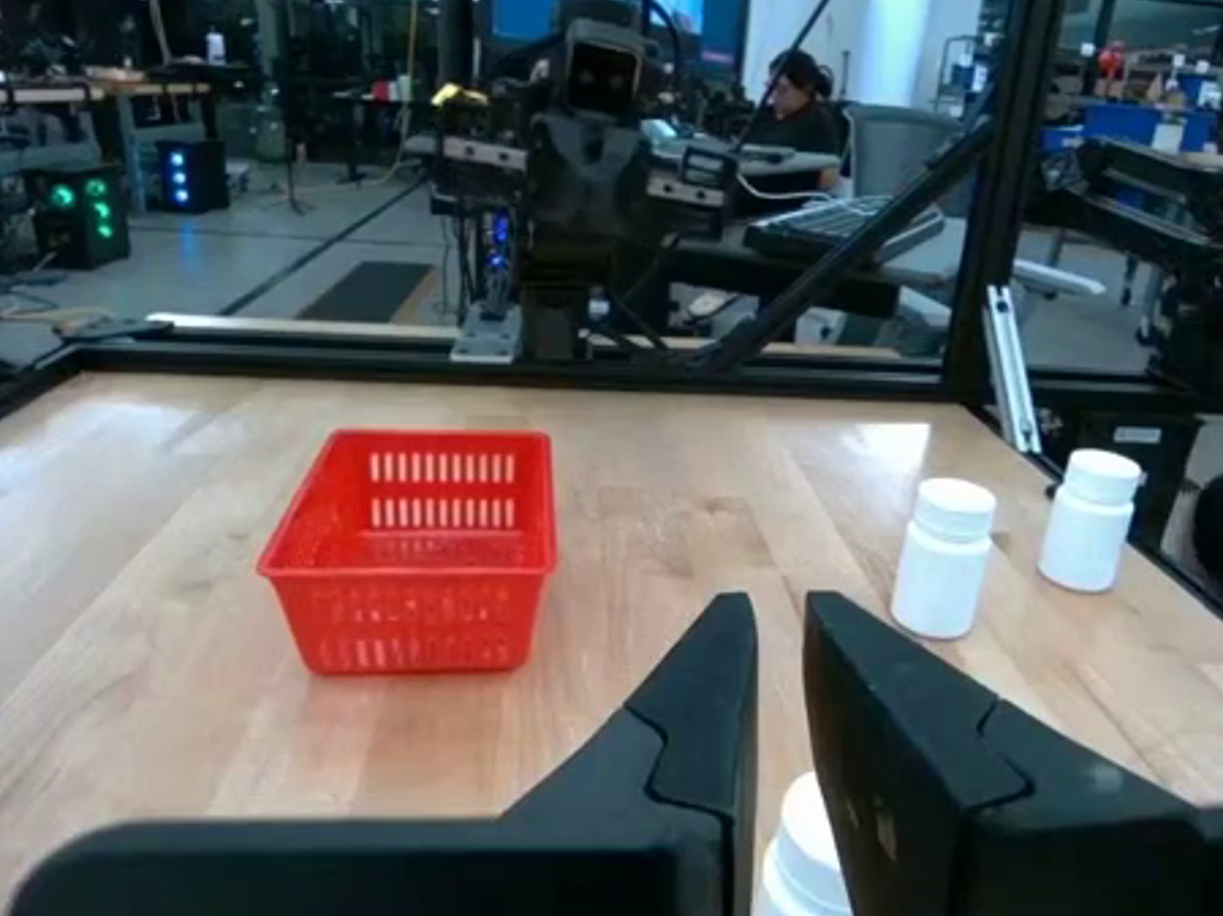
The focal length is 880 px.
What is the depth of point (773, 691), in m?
0.381
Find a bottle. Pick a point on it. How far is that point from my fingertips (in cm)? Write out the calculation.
Where the fingertips would meet: pixel (771, 620), depth ~ 11.0 cm
Bottle: pixel (944, 555), depth ~ 41.2 cm
Ahead = object depth - fingertip depth = 41.2 - 11.0 = 30.2 cm
Right of the fingertips ~ 10.9 cm
Down from the fingertips ~ 2.3 cm
Straight-line distance = sqrt(ahead**2 + right**2 + down**2) = sqrt(30.2**2 + 10.9**2 + 2.3**2) = 32.2 cm
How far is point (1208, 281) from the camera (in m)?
0.780
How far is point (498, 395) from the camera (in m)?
0.710
